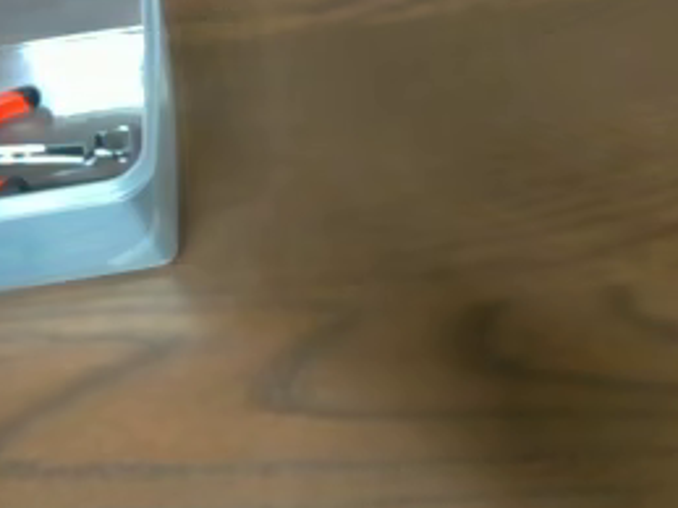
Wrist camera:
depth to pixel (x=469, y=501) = 37.3 centimetres
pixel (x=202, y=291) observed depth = 42.4 centimetres
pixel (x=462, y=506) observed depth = 37.2 centimetres
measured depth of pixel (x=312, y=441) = 38.9 centimetres
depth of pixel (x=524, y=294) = 41.4 centimetres
